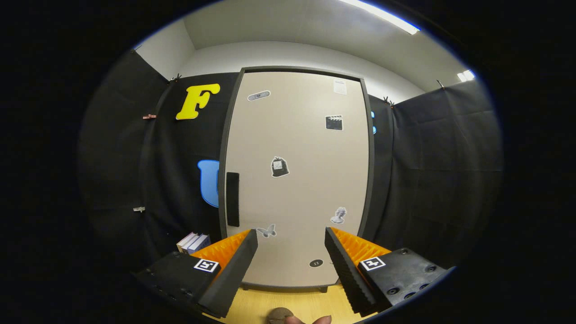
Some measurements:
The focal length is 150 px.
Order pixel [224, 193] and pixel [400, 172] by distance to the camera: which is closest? Of pixel [224, 193] and pixel [400, 172], the camera is closer to pixel [224, 193].
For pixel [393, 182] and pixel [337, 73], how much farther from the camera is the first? The depth gap between pixel [337, 73] and the farther pixel [393, 182] is 436 mm.
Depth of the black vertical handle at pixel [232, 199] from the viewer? The camera sees the black vertical handle at pixel [232, 199] at a depth of 313 mm.
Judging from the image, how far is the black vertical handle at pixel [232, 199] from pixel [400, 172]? The 3D distance between the black vertical handle at pixel [232, 199] and pixel [400, 172] comes to 924 mm.
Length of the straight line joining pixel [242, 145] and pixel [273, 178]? Going straight from pixel [242, 145] to pixel [273, 178] covers 111 mm.
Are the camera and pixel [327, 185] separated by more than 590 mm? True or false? false
